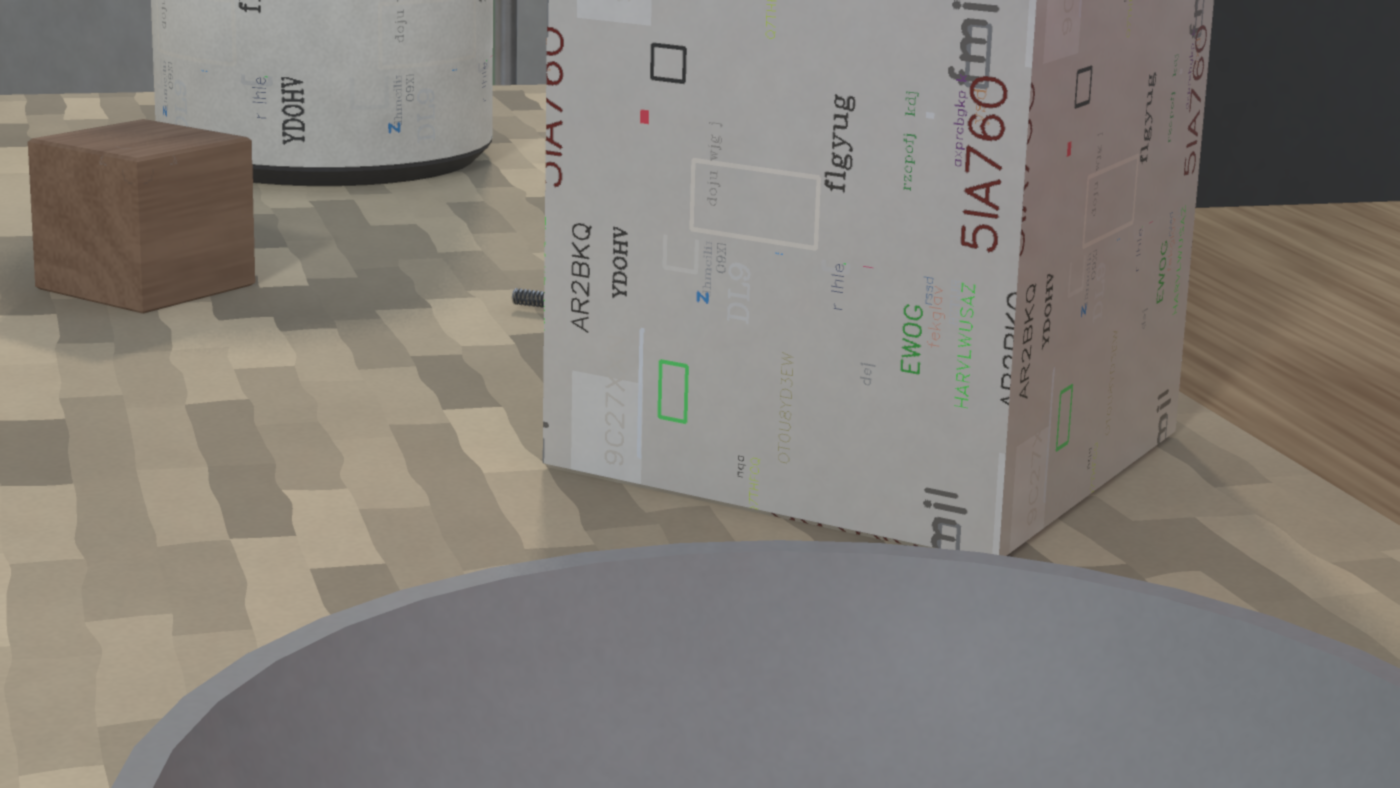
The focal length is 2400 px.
Compare the point at (333, 137) with the cube at (142, 214): which one is closer to the camera? The cube at (142, 214) is closest.
What's farther from the viewpoint: the point at (1286, 474) or the point at (33, 222)? The point at (33, 222) is the farther one.
From the camera's point of view, which is nearer: the point at (454, 266) or the point at (869, 490)? The point at (869, 490) is in front.
Please identify which of the point at (447, 680) and the point at (534, 61) is nearest the camera. The point at (447, 680).
Between the cube at (142, 214) and the point at (447, 680), what's the distance? Around 20.8cm, point to point.
Find the real distance, not the image one, between the point at (454, 266) and the point at (869, 490). Just about 15.6cm.
